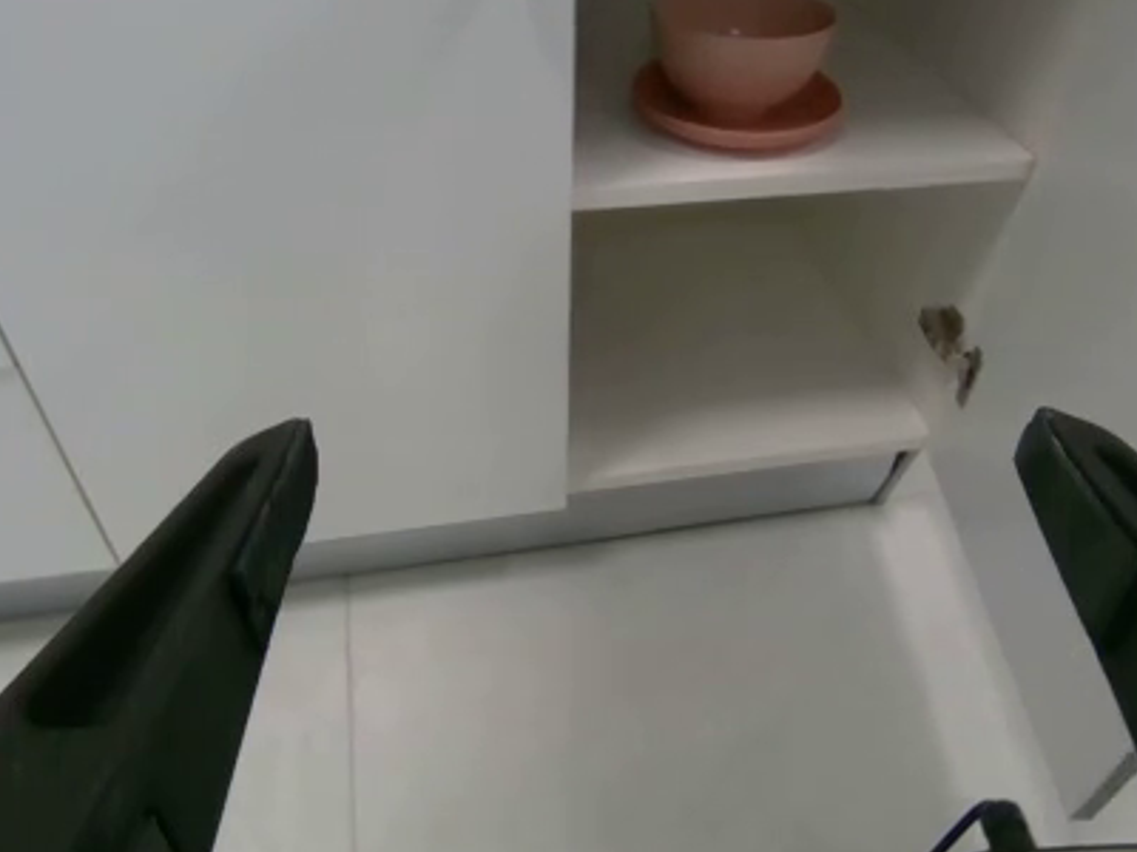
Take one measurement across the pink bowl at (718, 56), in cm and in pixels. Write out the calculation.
True span ≈ 11.6 cm
Edge pixels: (658, 56), (822, 56)
Span in the image = 822 - 658 = 164 px
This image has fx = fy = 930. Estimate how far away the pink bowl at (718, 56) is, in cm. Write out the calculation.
Distance from the camera = focal length · true span / span in the image = 930 · 11.6 / 164 = 65.8 cm
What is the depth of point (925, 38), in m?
0.764
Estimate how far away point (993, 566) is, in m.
0.812
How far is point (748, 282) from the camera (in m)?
0.983
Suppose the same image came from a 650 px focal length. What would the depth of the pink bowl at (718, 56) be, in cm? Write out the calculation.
Distance from the camera = focal length · true span / span in the image = 650 · 11.6 / 164 = 46.0 cm
